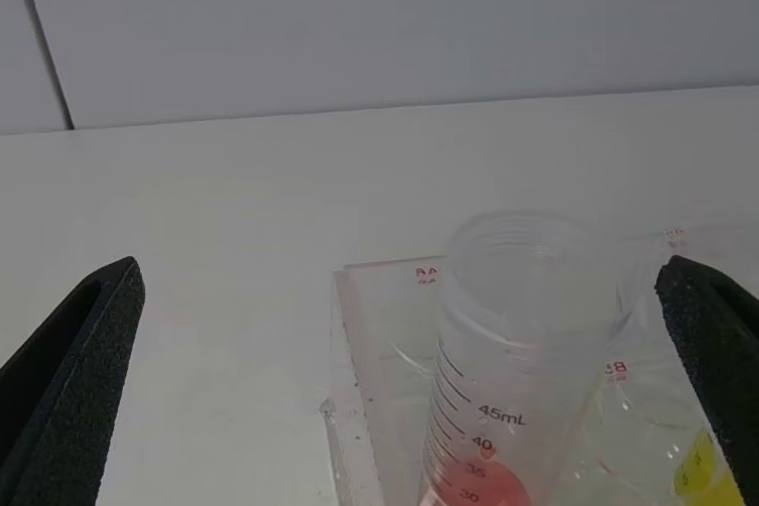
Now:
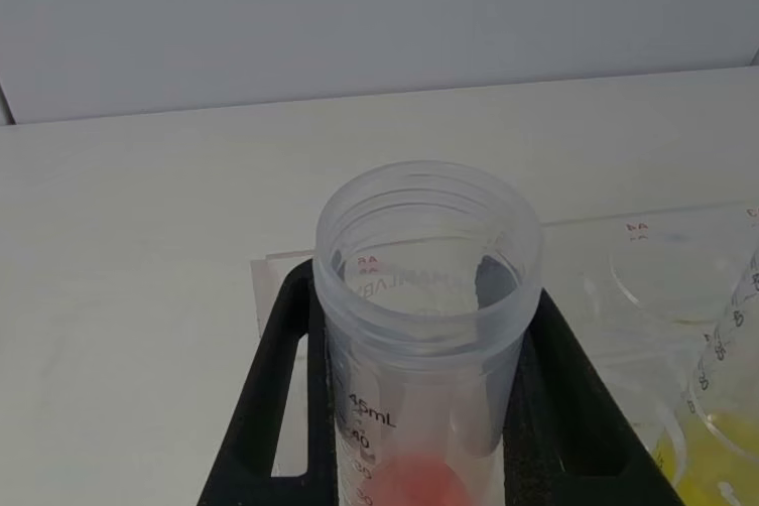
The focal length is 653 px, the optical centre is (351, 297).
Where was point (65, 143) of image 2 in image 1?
[120, 148]
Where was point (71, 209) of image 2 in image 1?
[128, 211]
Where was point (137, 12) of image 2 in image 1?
[193, 27]
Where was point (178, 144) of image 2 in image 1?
[227, 151]
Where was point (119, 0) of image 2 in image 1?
[177, 16]
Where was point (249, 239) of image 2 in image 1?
[296, 243]
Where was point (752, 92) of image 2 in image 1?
out of view
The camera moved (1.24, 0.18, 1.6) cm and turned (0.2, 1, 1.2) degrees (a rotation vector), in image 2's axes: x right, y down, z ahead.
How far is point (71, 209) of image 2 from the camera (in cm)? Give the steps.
In image 1: (128, 211)
Lens distortion: small
Corrected for the turn = (128, 211) rotated by (-0.2, -1, -1.2) degrees = (114, 218)
Disparity in x = 114 − 71 = 43 px
Pixels from centre = 114 − 351 = -237 px
Depth = (focal length × move right − pixels from centre × move ahead) ÷ disparity = (653 × 1.24 − (-237) × 1.6) ÷ 43 = (809.72 − (-379.2)) ÷ 43 = 1188.92 ÷ 43 = 27.6 cm
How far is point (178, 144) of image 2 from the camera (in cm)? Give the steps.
In image 1: (227, 151)
Lens distortion: small
Corrected for the turn = (227, 151) rotated by (-0.2, -1, -1.2) degrees = (212, 156)
Disparity in x = 212 − 178 = 34 px
Pixels from centre = 212 − 351 = -139 px
Depth = (focal length × move right − pixels from centre × move ahead) ÷ disparity = (653 × 1.24 − (-139) × 1.6) ÷ 34 = (809.72 − (-222.4)) ÷ 34 = 1032.12 ÷ 34 = 30.4 cm
